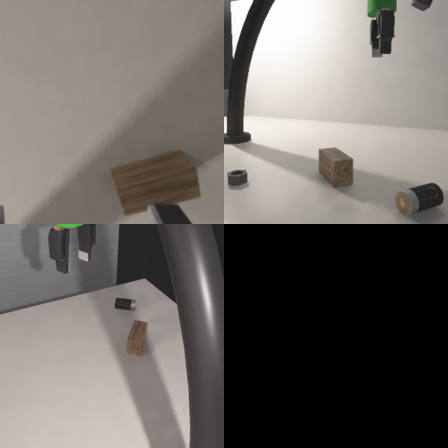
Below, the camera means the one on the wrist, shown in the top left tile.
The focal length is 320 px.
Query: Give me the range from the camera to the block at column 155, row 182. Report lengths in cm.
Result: That's 35.5 centimeters.
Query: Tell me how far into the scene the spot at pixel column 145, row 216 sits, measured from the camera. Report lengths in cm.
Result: Maybe 42.7 centimeters.
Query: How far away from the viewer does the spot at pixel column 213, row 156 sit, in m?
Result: Maybe 0.413 meters.
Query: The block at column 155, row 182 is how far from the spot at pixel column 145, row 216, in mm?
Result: I'd say 94 millimeters.
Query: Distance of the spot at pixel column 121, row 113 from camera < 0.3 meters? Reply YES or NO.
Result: NO
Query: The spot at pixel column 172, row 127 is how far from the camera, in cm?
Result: The camera is 39.1 centimeters from the spot at pixel column 172, row 127.
